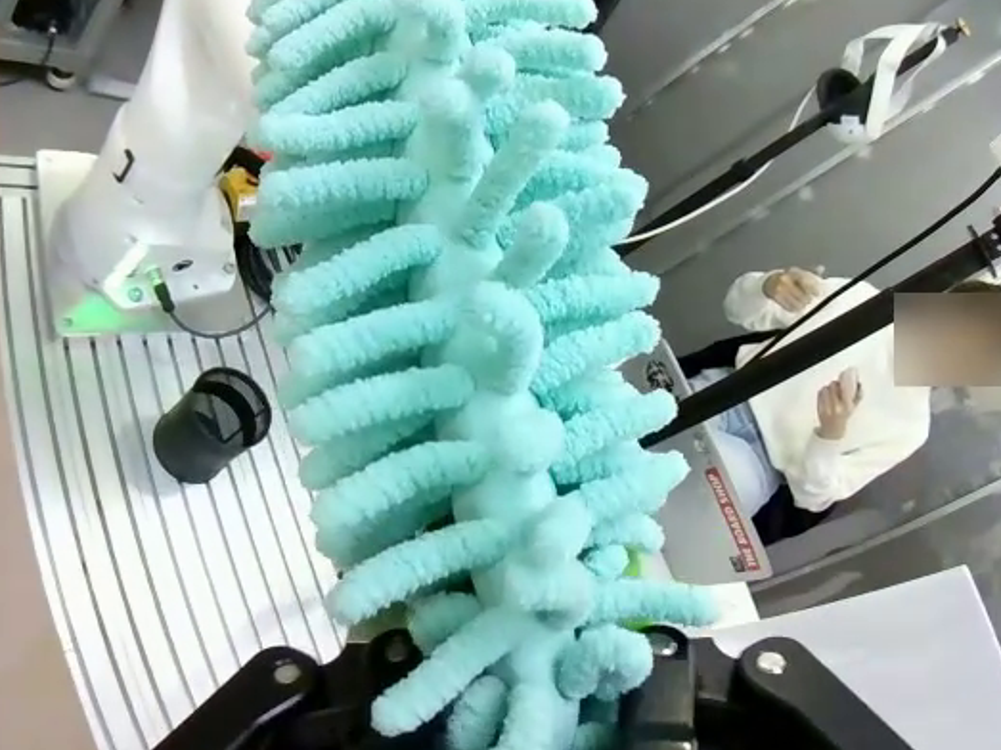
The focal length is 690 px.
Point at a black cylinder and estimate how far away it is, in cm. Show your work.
Location: (219, 419)
Endpoints: (182, 398), (238, 454)
Size in pixels = √((238 - 182)² + (454 - 398)²) = 79 px
Actual size ≈ 6.0 cm
Distance = focal length × actual size / size in pixels = 690 × 6.0 / 79 = 52.4 cm
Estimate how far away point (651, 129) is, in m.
2.350
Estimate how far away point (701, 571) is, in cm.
86.8
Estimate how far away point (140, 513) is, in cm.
49.1
